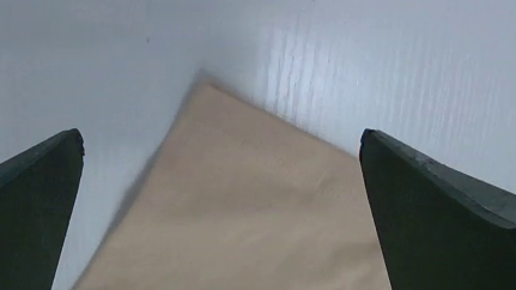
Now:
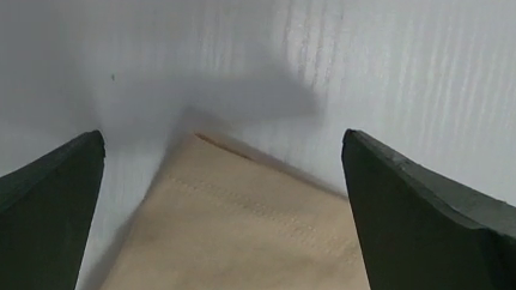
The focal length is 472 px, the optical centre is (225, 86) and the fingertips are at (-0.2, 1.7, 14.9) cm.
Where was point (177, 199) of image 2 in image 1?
[192, 135]
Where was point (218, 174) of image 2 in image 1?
[224, 116]
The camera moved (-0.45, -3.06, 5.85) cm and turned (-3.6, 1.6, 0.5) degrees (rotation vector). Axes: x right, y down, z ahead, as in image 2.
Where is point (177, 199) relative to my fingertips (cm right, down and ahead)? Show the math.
Match in image 1: (192, 135)
Lens distortion: small
Corrected for the turn = (192, 135) rotated by (3.6, -1.6, -0.5) degrees = (179, 106)
Disparity in y = 106 - 199 = -93 px
Pixels from centre = 106 - 86 = 20 px
Depth = (focal length * move down - pixels from centre * move ahead) / disparity = (472 * (-3.06) - 20 * 5.85) / (-93) = (-1444.32 - 117) / (-93) = -1561.32 / (-93) = 16.8 cm
Right of the camera = (x - centre x) * depth / focal length = (177 - 225) * 16.8 / 472 = -1.7 cm
Down from the camera = (y - centre y) * depth / focal length = (199 - 86) * 16.8 / 472 = 4.0 cm
From the fingertips = (right, down, depth) - fingertips = (-1.7, 4.0, 16.8) - (-0.2, 1.7, 14.9) = (-1.5, 2.3, 1.9) cm
Between the fingers? no
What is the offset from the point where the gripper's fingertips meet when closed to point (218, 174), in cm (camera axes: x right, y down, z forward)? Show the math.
Match in image 1: (224, 116)
Lens distortion: small
Corrected for the turn = (224, 116) rotated by (3.6, -1.6, -0.5) degrees = (211, 86)
Disparity in y = 86 - 174 = -88 px
Pixels from centre = 86 - 86 = 0 px
Depth = (focal length * move down - pixels from centre * move ahead) / disparity = (472 * (-3.06) - 0 * 5.85) / (-88) = (-1444.32 - 0) / (-88) = -1444.32 / (-88) = 16.4 cm
Right of the camera = (x - centre x) * depth / focal length = (218 - 225) * 16.4 / 472 = -0.2 cm
Down from the camera = (y - centre y) * depth / focal length = (174 - 86) * 16.4 / 472 = 3.1 cm
From the fingertips = (right, down, depth) - fingertips = (-0.2, 3.1, 16.4) - (-0.2, 1.7, 14.9) = (0.0, 1.4, 1.5) cm
Between the fingers? no
